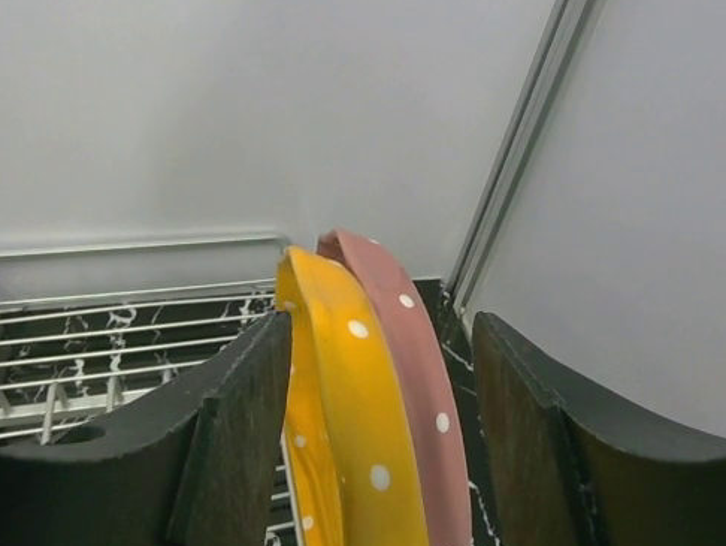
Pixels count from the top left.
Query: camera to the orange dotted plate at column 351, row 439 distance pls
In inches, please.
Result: 6.5 in.
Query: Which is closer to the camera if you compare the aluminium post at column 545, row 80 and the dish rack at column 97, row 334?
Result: The aluminium post.
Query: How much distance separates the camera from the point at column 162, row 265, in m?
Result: 0.621 m.
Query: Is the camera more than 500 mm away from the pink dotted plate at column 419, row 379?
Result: No.
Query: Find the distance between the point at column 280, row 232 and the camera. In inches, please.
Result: 24.7 in.
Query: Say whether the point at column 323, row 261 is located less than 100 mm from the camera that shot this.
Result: No.
